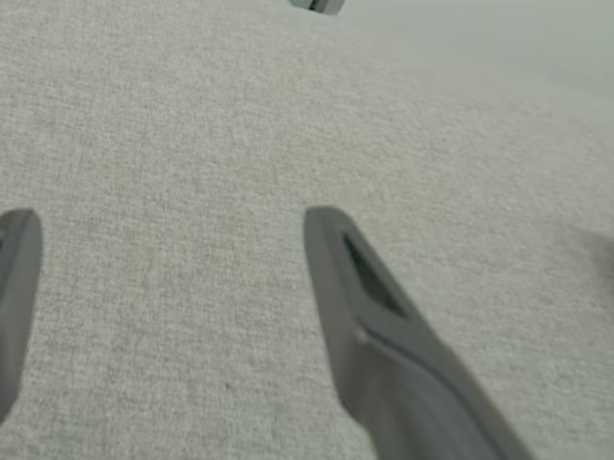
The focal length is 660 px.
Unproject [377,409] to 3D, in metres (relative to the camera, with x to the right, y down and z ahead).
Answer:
(0.007, 0.020, 0.082)

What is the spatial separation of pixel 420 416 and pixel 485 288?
188 millimetres

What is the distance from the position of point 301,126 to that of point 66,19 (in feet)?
0.389

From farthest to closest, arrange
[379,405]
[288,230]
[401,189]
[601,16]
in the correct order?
[601,16]
[401,189]
[288,230]
[379,405]

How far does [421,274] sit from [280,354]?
0.072m

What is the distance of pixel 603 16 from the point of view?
83.7 centimetres

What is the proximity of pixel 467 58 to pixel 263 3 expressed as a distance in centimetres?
14.3

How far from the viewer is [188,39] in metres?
0.313

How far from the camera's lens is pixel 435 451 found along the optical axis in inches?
2.88

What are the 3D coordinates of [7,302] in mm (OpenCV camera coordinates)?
(-40, 10, 86)

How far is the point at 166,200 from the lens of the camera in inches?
8.69

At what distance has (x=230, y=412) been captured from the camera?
179mm

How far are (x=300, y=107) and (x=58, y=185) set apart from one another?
0.129m

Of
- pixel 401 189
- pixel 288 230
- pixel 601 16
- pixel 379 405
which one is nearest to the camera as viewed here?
pixel 379 405

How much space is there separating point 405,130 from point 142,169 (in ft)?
0.470

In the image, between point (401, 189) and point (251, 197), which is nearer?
point (251, 197)

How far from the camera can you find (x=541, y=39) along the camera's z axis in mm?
850

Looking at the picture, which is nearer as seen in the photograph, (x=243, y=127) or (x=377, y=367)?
(x=377, y=367)

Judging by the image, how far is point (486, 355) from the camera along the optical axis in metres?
0.233

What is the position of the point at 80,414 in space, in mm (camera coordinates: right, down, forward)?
(-54, 45, 161)

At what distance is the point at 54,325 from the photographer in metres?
0.172

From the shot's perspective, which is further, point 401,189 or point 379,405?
point 401,189

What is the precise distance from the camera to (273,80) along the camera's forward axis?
12.31 inches
